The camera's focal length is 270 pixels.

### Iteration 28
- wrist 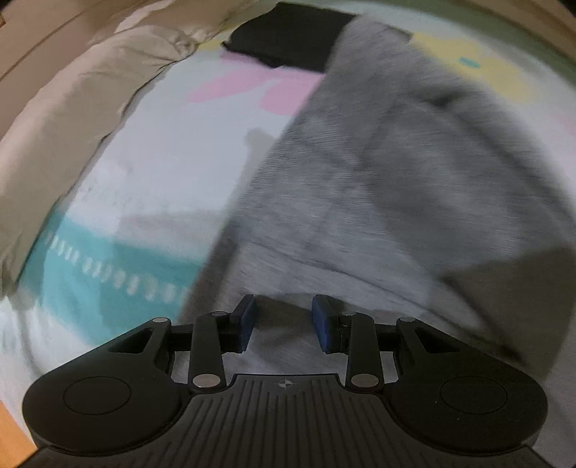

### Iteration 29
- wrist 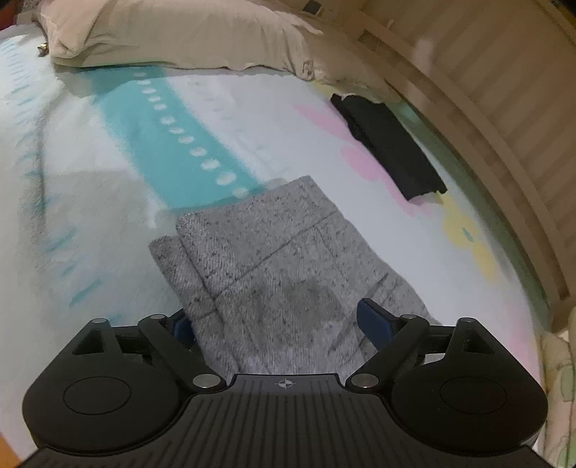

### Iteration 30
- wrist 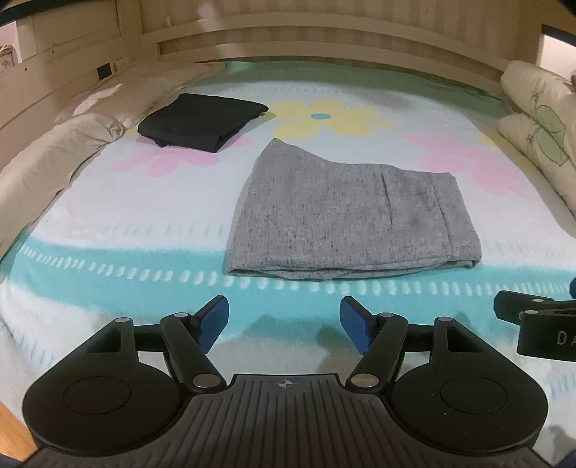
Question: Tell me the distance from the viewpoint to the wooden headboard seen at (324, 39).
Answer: 92.2 centimeters.

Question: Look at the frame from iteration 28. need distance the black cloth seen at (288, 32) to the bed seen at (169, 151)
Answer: 26.6 centimeters.

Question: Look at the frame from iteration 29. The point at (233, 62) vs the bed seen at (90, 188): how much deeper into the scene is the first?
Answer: 20.1 centimeters.

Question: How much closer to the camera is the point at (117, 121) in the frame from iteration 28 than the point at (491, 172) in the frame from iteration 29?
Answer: 62.8 centimeters.

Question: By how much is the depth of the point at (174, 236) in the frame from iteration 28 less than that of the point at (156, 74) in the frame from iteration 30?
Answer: 54.5 centimeters.

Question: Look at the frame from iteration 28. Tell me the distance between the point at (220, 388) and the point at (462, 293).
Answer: 15.4 centimeters.

